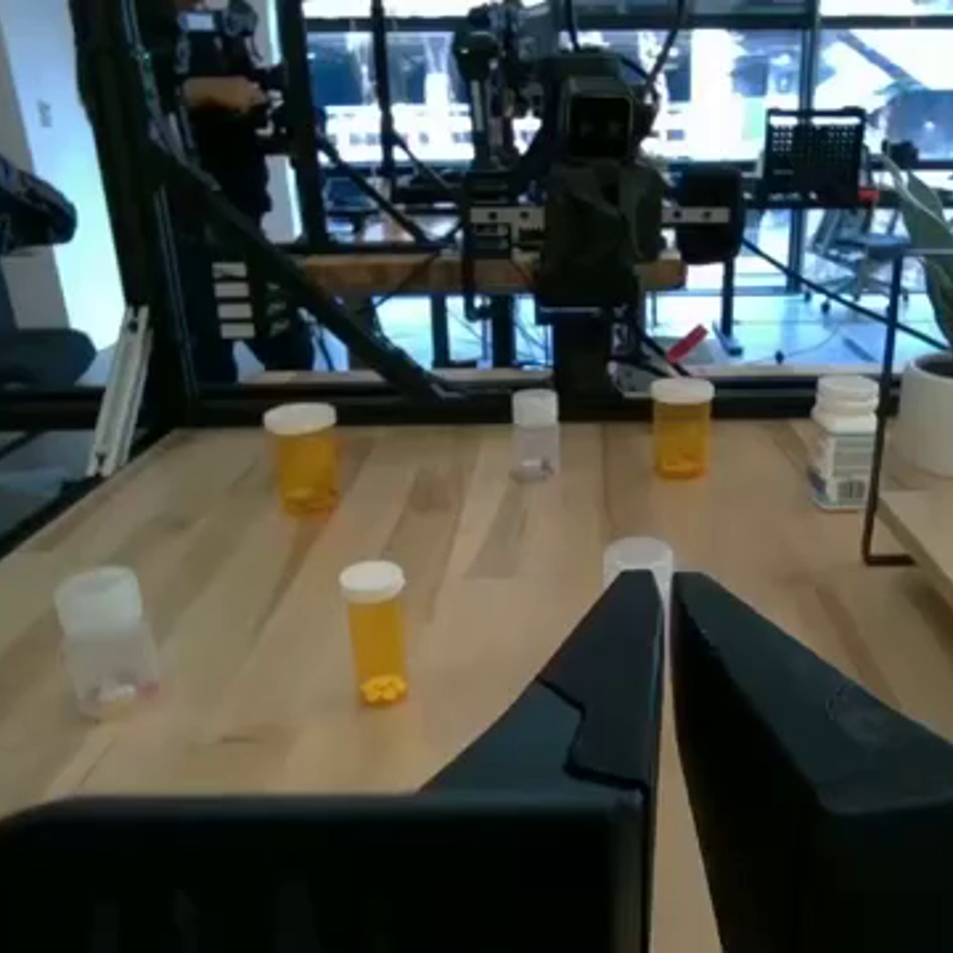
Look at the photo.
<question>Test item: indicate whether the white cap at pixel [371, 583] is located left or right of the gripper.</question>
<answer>left</answer>
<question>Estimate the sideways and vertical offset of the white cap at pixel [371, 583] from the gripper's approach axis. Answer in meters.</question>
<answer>left by 0.107, then down by 0.113</answer>
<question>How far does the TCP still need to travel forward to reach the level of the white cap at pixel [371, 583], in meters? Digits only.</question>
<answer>0.230</answer>
